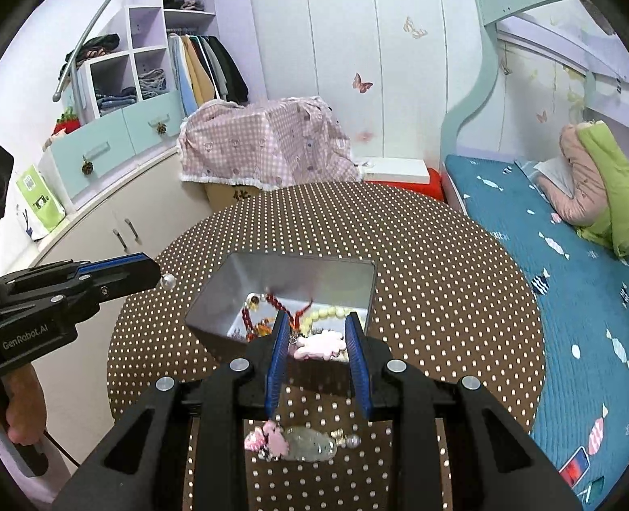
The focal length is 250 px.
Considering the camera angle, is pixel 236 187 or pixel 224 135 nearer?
pixel 224 135

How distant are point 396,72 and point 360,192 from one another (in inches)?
47.40

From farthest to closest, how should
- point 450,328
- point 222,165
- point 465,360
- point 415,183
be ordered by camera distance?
point 415,183, point 222,165, point 450,328, point 465,360

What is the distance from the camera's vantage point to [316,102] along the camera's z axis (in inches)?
45.52

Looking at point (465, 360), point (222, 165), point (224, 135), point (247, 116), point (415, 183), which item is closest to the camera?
point (465, 360)

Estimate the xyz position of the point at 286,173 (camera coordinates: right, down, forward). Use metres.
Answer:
(-0.106, -0.307, 0.898)

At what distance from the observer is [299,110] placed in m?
1.067

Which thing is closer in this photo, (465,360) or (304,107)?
(465,360)

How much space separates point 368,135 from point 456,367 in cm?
150.8

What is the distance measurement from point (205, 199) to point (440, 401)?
51.33 inches

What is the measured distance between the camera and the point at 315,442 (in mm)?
144

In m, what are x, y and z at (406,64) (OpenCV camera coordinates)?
(0.520, -1.090, 1.040)

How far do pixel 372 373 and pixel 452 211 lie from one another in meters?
0.373

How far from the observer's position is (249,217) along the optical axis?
429 mm

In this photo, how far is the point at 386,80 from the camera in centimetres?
114.7

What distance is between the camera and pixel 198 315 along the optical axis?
0.637 feet

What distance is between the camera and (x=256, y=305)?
0.872 feet

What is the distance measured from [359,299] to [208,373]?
0.163 m

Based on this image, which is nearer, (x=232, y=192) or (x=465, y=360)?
(x=465, y=360)

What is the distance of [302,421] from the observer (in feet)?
0.546

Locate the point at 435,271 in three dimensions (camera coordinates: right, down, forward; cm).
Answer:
(14.3, 1.9, 27.0)

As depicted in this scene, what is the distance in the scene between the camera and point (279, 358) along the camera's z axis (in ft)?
0.285

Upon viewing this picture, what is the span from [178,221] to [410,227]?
1.030 metres
